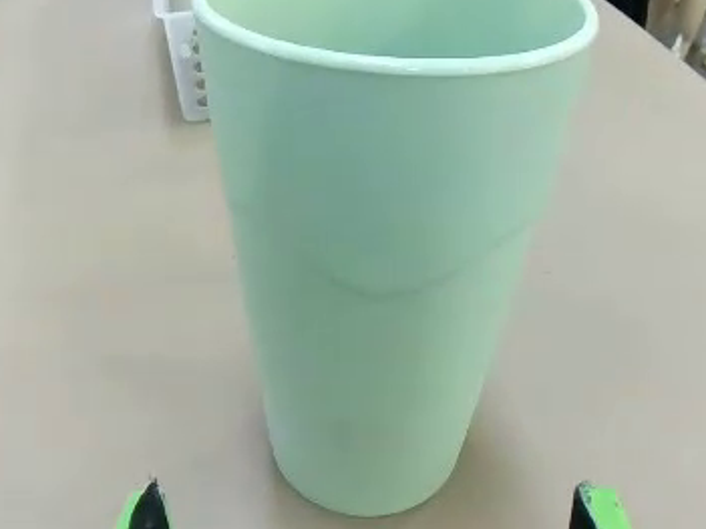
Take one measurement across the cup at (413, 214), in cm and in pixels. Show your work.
Actual size ≈ 7.3 cm
Edge pixels: (236, 245), (549, 191)
Size in pixels = √((549 − 236)² + (245 − 191)²) = 318 px
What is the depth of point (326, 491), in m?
0.226
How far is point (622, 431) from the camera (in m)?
0.261
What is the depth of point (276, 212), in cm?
15.0
